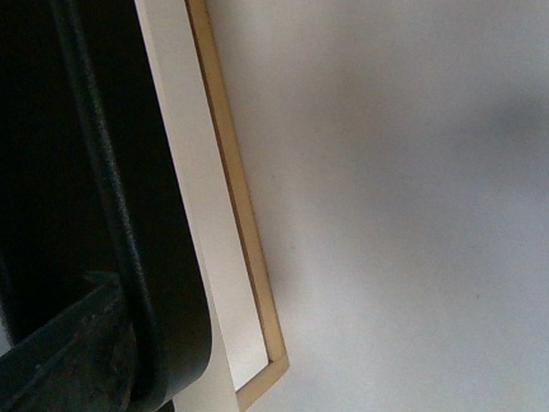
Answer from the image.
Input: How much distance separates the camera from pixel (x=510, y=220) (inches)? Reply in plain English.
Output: Looking through the camera, pixel (x=510, y=220) is about 8.1 in away.
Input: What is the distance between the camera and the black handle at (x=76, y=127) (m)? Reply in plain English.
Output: The camera is separated from the black handle at (x=76, y=127) by 0.089 m.
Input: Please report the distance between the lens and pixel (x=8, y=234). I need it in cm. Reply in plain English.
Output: The camera is separated from pixel (x=8, y=234) by 9.3 cm.
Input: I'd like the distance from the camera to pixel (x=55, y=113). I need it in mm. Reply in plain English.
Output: The depth of pixel (x=55, y=113) is 91 mm.
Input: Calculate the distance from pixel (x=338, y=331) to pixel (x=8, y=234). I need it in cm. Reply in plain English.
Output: The actual distance between pixel (x=338, y=331) and pixel (x=8, y=234) is close to 20.6 cm.
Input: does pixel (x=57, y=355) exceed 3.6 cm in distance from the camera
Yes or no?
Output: yes
